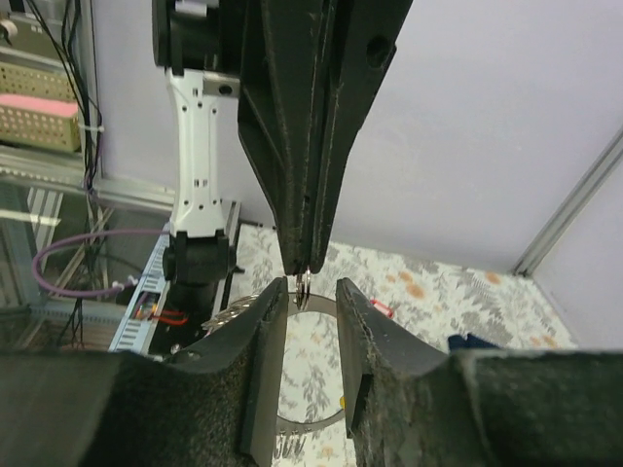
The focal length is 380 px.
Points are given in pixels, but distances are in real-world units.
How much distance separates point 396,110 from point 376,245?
1.069ft

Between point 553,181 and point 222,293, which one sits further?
point 553,181

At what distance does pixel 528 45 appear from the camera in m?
0.665

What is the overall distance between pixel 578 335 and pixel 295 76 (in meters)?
0.912

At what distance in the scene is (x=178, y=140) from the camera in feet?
1.454

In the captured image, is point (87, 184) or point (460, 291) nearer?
point (87, 184)

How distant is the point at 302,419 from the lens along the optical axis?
48.9 centimetres

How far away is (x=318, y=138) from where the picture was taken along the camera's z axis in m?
0.133

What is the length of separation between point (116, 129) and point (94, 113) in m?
0.045

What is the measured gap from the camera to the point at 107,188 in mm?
751

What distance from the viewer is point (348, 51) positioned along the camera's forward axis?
0.122 m

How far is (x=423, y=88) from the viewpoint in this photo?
2.303 ft

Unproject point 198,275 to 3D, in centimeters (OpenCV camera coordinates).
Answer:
(-15.1, 4.9, 49.2)

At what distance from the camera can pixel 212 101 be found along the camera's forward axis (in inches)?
17.57

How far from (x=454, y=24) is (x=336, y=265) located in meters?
0.474

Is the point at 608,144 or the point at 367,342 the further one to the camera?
the point at 608,144

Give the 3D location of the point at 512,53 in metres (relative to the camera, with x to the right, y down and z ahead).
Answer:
(0.353, -0.328, 0.672)

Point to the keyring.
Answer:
(311, 420)
